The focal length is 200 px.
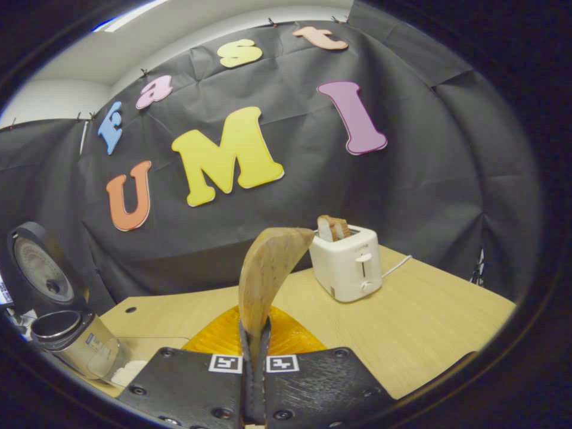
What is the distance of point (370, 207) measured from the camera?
58.5 cm

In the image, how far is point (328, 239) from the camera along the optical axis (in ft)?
1.596

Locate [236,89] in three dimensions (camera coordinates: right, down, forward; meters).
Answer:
(-0.150, -0.530, 0.566)

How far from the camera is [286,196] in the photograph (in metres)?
0.573

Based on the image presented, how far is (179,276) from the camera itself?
642mm

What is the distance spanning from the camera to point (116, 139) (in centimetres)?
65.4

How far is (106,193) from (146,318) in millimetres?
717

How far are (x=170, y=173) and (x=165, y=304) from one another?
0.556 meters

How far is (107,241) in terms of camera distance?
63.8 centimetres

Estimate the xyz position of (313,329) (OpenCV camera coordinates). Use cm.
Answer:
(6.7, 26.1, 33.3)

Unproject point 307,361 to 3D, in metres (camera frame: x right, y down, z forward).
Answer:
(0.013, 0.069, 0.060)

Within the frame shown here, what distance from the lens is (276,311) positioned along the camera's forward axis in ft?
0.381

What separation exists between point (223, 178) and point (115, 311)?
2.480 feet

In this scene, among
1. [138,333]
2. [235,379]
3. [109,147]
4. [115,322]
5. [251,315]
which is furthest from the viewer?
[109,147]

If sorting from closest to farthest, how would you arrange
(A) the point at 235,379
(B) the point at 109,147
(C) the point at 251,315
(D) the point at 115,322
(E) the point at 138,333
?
(A) the point at 235,379 < (C) the point at 251,315 < (E) the point at 138,333 < (D) the point at 115,322 < (B) the point at 109,147

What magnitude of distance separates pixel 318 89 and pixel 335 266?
601mm

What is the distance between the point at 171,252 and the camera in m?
0.623

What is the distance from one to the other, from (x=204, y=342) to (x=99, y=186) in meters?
1.121

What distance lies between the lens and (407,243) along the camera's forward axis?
0.600 meters

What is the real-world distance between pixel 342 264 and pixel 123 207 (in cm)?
88.4

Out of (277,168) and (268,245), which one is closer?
(268,245)

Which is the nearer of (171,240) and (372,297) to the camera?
(372,297)
